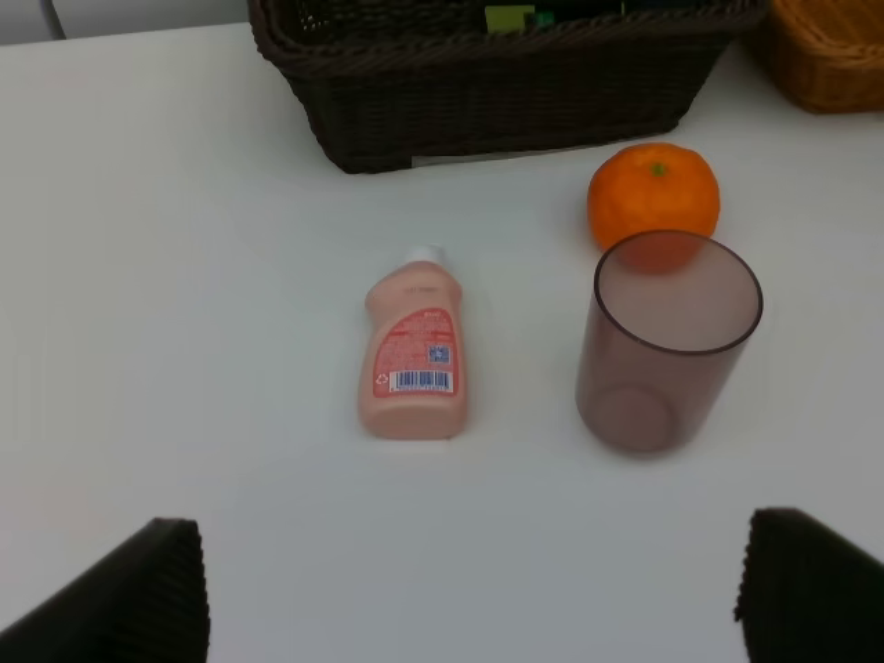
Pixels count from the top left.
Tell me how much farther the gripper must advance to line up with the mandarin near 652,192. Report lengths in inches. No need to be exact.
Approx. 14 inches.

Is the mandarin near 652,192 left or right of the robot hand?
Right for the mandarin near 652,192.

